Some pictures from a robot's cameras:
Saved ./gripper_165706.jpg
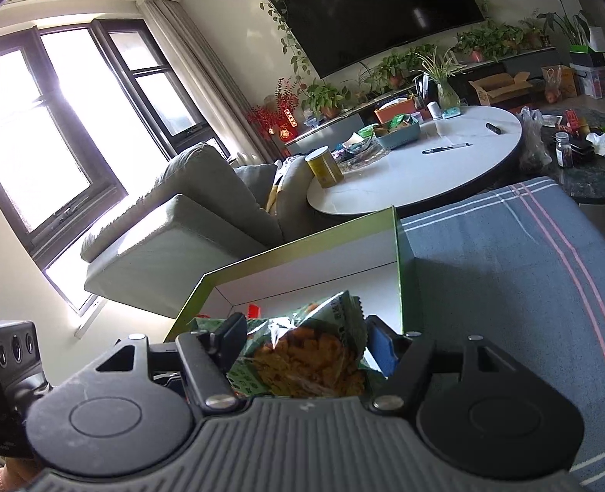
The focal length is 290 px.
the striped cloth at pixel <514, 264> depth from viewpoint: 0.2 m
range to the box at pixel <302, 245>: 0.3 m
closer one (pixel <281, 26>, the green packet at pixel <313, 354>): the green packet at pixel <313, 354>
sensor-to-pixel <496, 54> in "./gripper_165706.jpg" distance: 1.5 m
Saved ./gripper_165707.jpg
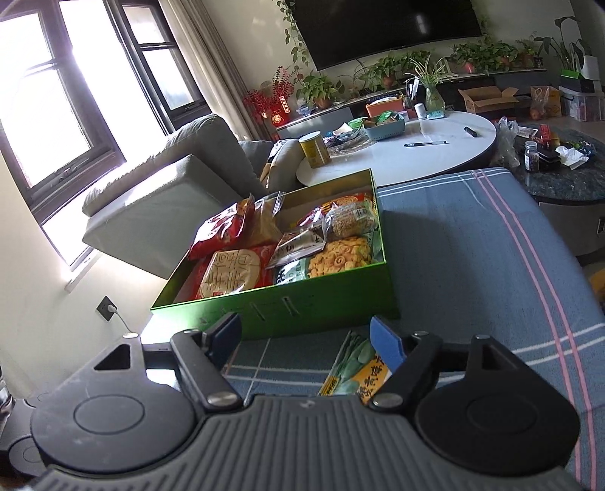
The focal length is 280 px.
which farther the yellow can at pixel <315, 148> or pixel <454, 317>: the yellow can at pixel <315, 148>
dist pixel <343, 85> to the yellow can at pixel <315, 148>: 1.6 m
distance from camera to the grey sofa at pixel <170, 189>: 0.6 m
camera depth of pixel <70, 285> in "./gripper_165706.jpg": 0.9 m
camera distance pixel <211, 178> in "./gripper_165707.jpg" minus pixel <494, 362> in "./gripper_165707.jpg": 0.5 m
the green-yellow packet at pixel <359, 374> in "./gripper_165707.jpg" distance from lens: 0.2 m
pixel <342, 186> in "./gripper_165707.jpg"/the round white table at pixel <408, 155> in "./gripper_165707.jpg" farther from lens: the round white table at pixel <408, 155> in "./gripper_165707.jpg"
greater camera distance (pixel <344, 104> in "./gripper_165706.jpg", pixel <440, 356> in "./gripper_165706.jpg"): pixel <344, 104> in "./gripper_165706.jpg"
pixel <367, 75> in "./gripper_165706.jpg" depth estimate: 2.0 m
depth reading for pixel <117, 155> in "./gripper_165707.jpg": 1.2 m
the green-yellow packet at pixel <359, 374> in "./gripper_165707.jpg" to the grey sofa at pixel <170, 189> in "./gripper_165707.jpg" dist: 0.5 m
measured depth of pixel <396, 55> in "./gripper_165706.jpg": 1.8 m
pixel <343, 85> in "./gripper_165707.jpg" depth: 2.1 m
